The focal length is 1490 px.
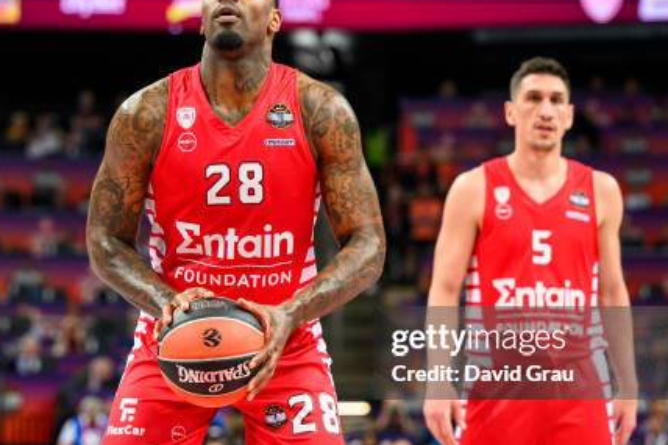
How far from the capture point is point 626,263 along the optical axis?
58.1ft

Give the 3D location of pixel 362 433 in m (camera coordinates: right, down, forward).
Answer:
(0.27, 2.00, 14.13)

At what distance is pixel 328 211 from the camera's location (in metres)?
5.29

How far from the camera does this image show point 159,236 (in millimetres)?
5311

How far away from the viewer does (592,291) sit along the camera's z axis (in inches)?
244

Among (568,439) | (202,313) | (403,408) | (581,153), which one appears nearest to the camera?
(202,313)

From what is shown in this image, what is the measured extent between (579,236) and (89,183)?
1510 centimetres

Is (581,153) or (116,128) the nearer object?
(116,128)

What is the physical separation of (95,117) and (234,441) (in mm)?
10197

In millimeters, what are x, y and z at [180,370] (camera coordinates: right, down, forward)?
(-491, 473, 4738)

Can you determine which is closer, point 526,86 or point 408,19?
point 526,86

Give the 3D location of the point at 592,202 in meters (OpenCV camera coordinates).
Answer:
(1.08, -0.08, 6.28)

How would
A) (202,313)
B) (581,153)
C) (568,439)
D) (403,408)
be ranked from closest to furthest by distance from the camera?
(202,313) < (568,439) < (403,408) < (581,153)

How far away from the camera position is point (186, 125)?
5.22 metres

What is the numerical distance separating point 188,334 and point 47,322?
12962 millimetres

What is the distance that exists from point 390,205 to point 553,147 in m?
13.0

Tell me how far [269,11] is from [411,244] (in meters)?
13.4

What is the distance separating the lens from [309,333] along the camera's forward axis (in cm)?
527

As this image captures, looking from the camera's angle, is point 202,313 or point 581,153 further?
point 581,153

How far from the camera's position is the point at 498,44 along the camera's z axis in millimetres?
23988

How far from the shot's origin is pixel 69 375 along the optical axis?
16173 mm

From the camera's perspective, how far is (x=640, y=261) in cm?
1782

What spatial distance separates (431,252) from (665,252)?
2.80m
